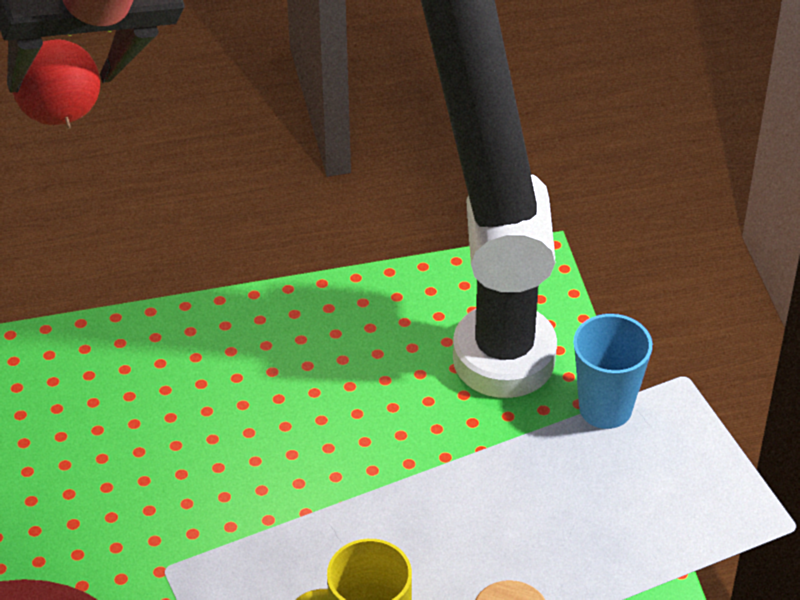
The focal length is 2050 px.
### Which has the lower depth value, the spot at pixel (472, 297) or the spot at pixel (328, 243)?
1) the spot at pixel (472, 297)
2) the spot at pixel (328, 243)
1

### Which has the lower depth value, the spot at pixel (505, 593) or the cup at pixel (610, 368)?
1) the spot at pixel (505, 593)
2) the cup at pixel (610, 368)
1

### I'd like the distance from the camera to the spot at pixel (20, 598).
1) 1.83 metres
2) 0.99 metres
1

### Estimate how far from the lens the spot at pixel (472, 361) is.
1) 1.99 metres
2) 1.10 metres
1

